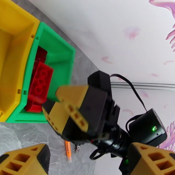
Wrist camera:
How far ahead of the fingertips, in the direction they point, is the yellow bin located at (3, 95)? The approach-axis offset between the TCP and the yellow bin located at (3, 95) is 8.3 cm.
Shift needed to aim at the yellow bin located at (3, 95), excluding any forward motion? The in-plane displacement between the gripper axis and the yellow bin located at (3, 95) amounts to 14.4 cm left and 0.2 cm up.
